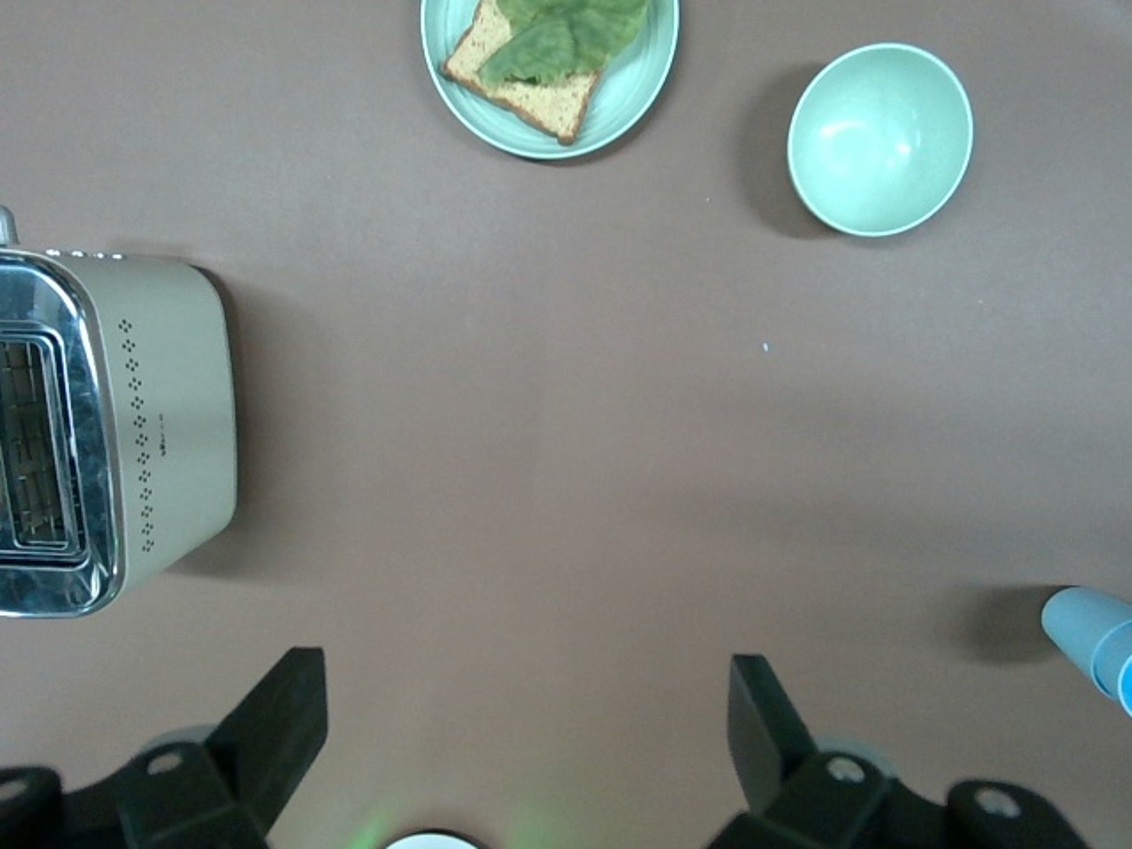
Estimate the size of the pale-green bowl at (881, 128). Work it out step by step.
Actual span ≈ 13.4 cm
Opposite edges: (879, 45), (879, 234)
Apparent span = 234 - 45 = 189 px
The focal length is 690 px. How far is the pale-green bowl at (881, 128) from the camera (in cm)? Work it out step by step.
Distance from the camera = focal length * actual span / apparent span = 690 * 13.4 / 189 = 48.9 cm
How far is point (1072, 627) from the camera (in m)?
0.586
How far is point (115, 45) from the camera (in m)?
0.559
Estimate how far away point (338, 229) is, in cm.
58.2
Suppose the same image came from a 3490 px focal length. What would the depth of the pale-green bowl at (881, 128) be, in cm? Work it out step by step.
Distance from the camera = focal length * actual span / apparent span = 3490 * 13.4 / 189 = 247.4 cm
